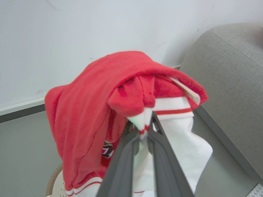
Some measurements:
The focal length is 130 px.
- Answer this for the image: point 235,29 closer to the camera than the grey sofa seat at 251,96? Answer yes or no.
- no
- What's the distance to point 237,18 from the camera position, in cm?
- Depth: 62.8 cm.
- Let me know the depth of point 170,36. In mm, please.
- About 559 mm.
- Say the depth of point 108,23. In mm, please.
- That's 424 mm.
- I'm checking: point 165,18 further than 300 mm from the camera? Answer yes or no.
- yes
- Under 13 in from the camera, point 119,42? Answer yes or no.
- no
